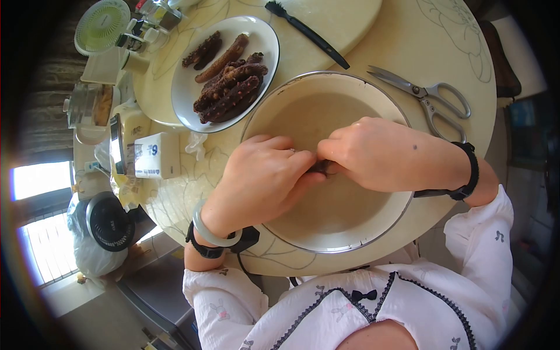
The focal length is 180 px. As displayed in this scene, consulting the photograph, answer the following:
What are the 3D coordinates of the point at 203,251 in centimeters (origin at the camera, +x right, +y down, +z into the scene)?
(-11.7, 11.1, 21.2)

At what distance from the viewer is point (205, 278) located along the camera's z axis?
227 millimetres

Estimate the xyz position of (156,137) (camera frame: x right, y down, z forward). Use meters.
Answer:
(-0.254, -0.068, 0.277)

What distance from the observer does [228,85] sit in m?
0.191

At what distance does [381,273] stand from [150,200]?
1.824 ft

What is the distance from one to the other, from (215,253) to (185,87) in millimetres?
265

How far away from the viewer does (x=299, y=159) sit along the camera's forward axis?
180 millimetres

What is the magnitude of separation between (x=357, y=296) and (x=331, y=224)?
5.06 inches

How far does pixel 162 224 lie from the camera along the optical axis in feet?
1.223

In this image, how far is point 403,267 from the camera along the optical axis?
209mm

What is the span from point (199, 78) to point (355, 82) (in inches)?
8.85

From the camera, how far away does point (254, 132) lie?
0.211m

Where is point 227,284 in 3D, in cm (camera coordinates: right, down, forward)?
(-9.7, 18.3, 23.9)

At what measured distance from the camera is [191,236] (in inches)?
8.22

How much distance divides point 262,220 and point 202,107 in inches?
6.23

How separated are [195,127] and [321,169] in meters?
0.177

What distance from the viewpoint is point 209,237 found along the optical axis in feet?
0.588

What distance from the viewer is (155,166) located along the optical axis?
282 mm
